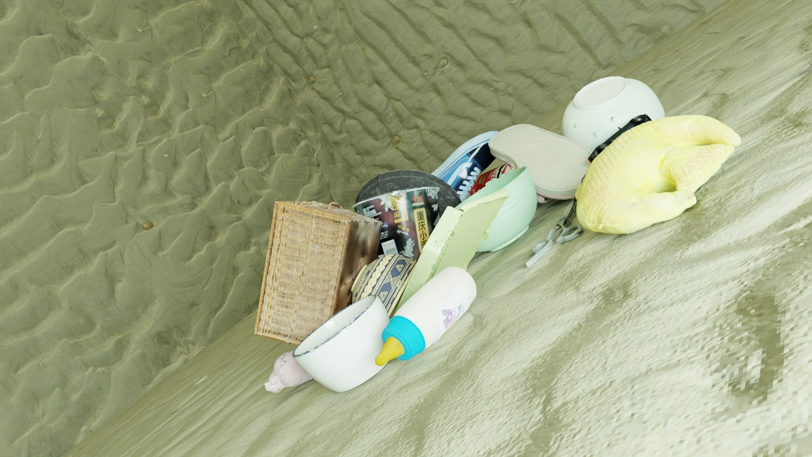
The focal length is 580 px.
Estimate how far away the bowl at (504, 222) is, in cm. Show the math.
Endpoints: (457, 208), (530, 173)
True size: about 11.4 cm
Apparent size = sqrt((530 - 457)^2 + (208 - 173)^2) = 81 px
Distance from the camera = focal length * true size / apparent size = 580 * 11.4 / 81 = 81.6 cm
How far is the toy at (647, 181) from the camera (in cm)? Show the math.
Endpoints: (579, 223), (725, 124)
True size: about 17.3 cm
Apparent size = sqrt((725 - 579)^2 + (223 - 124)^2) = 176 px
Distance from the camera = focal length * true size / apparent size = 580 * 17.3 / 176 = 57.0 cm
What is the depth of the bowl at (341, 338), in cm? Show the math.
Endpoints: (305, 371), (385, 307)
True size: about 11.6 cm
Apparent size = sqrt((385 - 305)^2 + (371 - 307)^2) = 102 px
Distance from the camera = focal length * true size / apparent size = 580 * 11.6 / 102 = 66.0 cm
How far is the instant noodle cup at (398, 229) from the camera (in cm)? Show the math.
Endpoints: (352, 206), (438, 206)
True size: about 12.9 cm
Apparent size = 438 - 352 = 86 px
Distance from the camera = focal length * true size / apparent size = 580 * 12.9 / 86 = 87.0 cm
